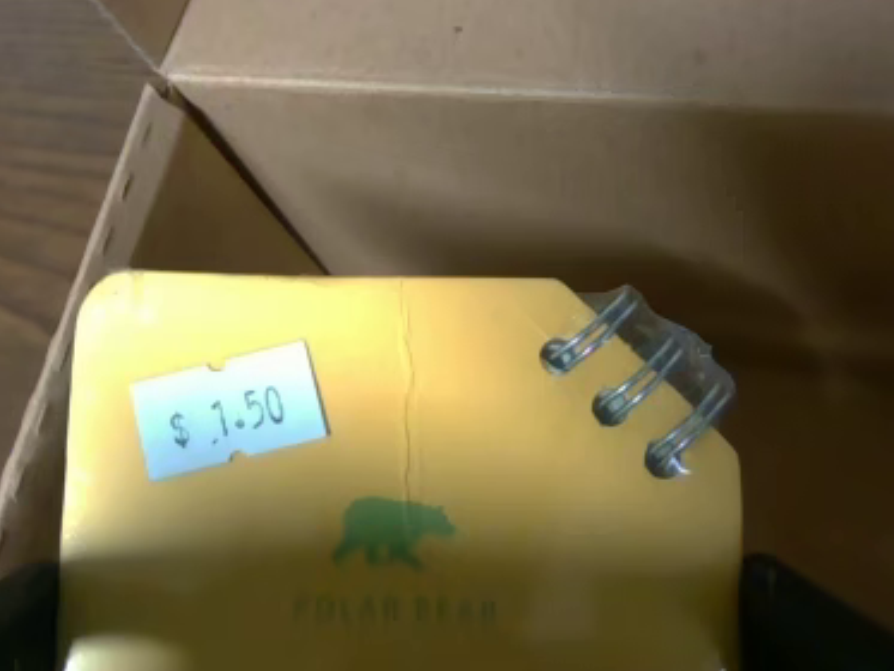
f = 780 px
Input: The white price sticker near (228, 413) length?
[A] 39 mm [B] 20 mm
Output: [B]
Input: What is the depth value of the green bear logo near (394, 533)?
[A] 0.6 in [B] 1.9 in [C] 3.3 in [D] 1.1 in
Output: [C]
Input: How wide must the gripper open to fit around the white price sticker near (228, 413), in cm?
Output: 1.0 cm
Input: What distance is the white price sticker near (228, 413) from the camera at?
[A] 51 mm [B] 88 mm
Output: [B]
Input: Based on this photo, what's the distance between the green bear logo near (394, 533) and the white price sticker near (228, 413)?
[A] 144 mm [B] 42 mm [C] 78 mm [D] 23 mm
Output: [D]
